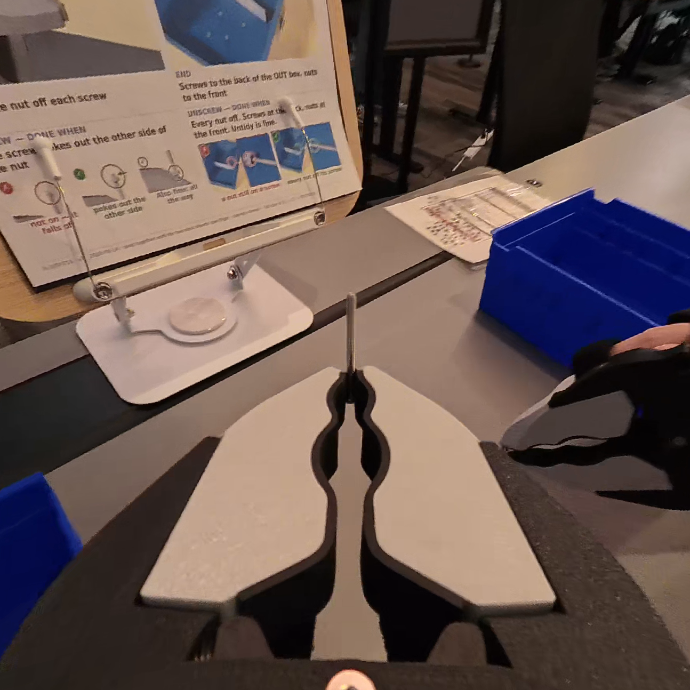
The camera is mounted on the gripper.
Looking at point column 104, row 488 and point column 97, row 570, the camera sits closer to point column 97, row 570.
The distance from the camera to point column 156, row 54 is 31.9cm.
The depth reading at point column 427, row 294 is 56.8cm.
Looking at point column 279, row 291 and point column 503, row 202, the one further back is point column 503, row 202.
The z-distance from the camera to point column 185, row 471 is 8.5cm.
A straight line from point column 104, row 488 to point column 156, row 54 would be 32.0cm long.
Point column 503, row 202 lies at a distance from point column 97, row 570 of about 82.7cm.
